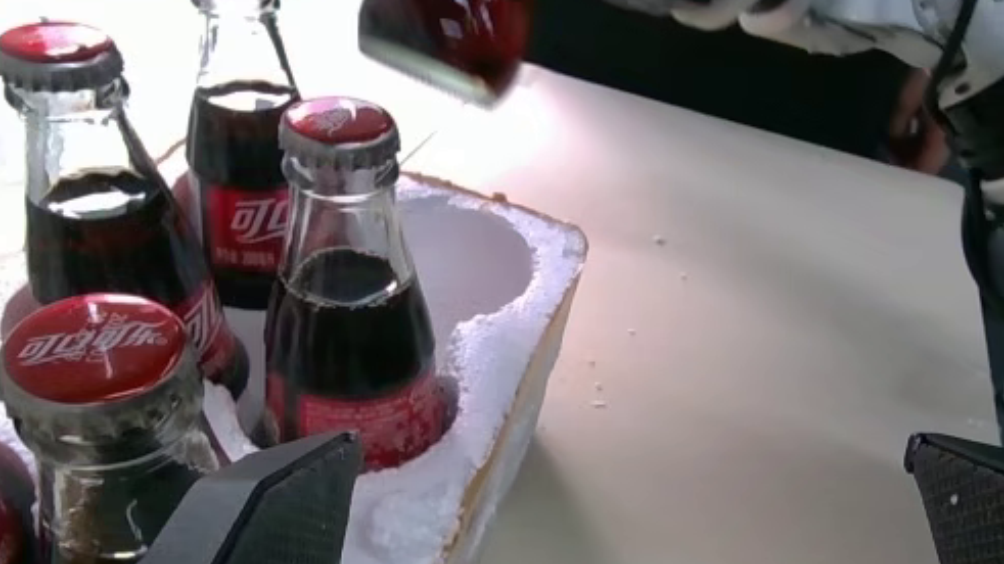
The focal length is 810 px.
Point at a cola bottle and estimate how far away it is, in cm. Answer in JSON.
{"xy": [105, 221], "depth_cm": 21.3}
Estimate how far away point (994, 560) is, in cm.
8.3
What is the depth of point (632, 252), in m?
0.492
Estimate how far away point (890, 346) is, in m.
0.465
